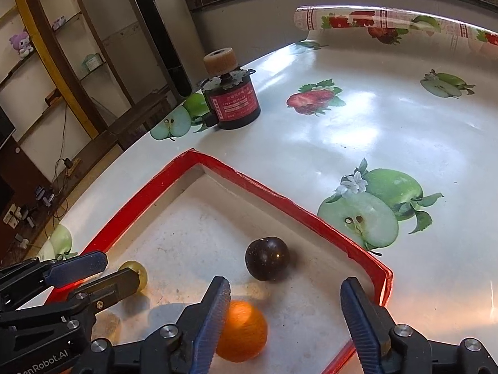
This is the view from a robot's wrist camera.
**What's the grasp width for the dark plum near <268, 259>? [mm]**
28 millimeters

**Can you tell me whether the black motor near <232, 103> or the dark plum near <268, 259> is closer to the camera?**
the dark plum

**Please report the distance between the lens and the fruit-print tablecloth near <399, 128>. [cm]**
22.4 centimeters

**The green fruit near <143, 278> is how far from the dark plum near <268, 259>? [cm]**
10.4 centimeters

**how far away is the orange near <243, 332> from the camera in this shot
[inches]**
4.6 inches

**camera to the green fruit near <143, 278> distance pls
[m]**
0.168 meters

